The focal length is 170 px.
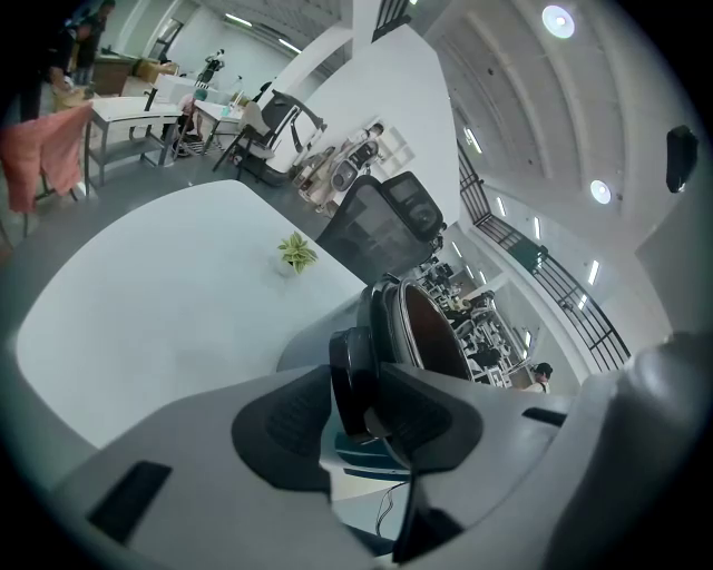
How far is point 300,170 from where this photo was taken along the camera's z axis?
241.5 centimetres

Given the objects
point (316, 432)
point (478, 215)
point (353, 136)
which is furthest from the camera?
point (478, 215)

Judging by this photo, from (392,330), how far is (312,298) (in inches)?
10.57

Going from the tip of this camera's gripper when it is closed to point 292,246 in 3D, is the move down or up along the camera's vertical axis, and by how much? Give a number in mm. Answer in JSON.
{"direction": "up", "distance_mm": 122}

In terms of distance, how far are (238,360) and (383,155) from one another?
3.540 m

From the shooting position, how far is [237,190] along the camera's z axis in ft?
1.216

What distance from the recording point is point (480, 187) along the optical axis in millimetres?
4381

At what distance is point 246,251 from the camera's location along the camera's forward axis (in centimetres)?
30.5

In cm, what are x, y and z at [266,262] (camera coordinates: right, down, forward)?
(-18.0, -3.9, 32.8)

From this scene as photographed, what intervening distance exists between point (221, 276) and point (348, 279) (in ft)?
1.179

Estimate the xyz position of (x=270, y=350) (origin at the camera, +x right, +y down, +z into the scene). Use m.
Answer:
(-0.129, 0.108, 0.236)

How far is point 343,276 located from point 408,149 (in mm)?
3396

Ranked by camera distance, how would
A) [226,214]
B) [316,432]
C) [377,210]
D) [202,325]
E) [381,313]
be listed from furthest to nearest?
[377,210], [226,214], [202,325], [381,313], [316,432]

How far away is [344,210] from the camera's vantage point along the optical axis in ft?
2.342

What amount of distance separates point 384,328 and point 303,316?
232 mm

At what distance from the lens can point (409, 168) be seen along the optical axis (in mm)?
2867

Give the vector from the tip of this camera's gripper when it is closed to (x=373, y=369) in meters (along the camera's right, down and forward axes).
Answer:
(0.006, 0.009, 0.002)

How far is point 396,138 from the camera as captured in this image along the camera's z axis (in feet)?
8.160

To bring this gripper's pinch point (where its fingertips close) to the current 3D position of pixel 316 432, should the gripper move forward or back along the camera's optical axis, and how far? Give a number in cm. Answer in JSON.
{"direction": "back", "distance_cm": 2.0}

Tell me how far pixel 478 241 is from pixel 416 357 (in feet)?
21.021

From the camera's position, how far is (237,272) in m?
0.267

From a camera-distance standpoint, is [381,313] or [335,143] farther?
[335,143]

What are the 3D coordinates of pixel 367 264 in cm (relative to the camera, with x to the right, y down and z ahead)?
(6.7, -8.3, 84.9)

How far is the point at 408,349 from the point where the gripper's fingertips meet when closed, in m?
0.042

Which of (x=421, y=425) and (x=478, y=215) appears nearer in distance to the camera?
(x=421, y=425)

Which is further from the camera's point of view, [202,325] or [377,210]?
[377,210]

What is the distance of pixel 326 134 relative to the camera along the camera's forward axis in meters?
2.433
